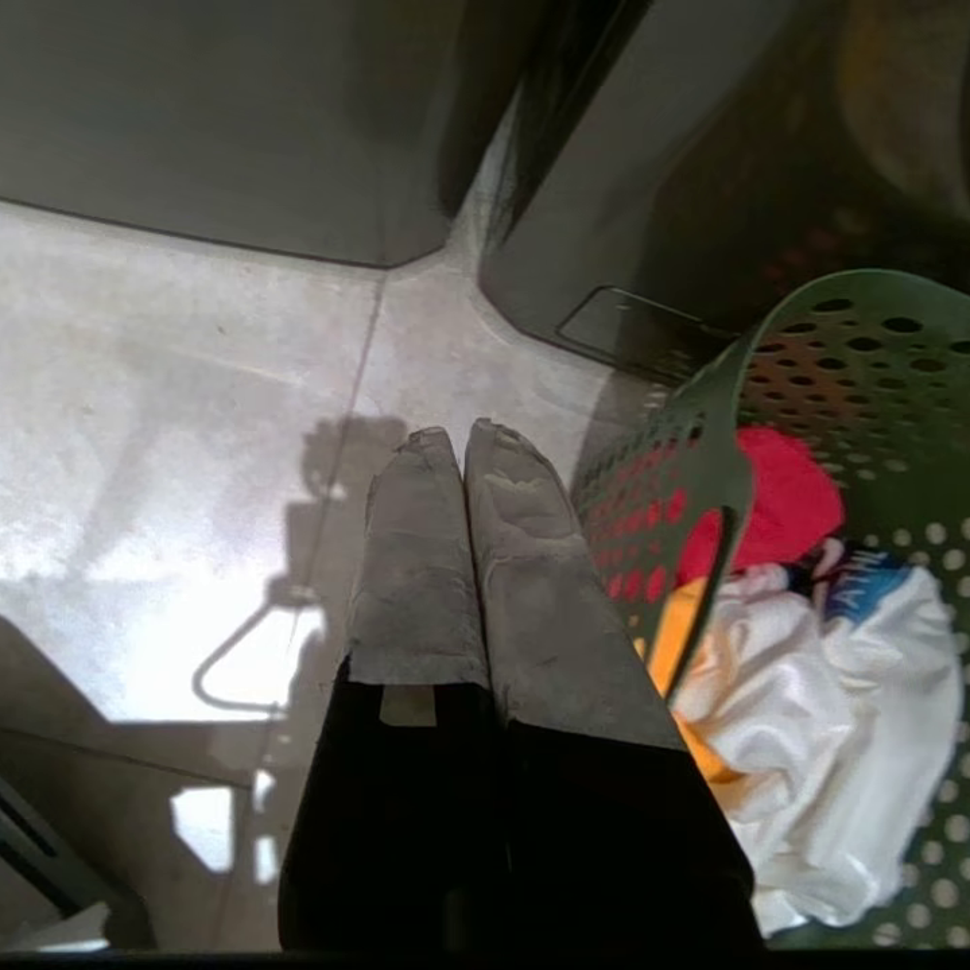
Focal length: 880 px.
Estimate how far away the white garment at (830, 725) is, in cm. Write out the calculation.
True size ≈ 21.2 cm
Endpoints: (781, 567), (885, 900)
Size in pixels = √((885 - 781)² + (900 - 567)²) = 349 px
Depth = focal length × true size / size in pixels = 880 × 21.2 / 349 = 53.5 cm
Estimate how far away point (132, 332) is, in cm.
67.2
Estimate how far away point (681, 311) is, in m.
0.571
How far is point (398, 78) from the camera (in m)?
0.437
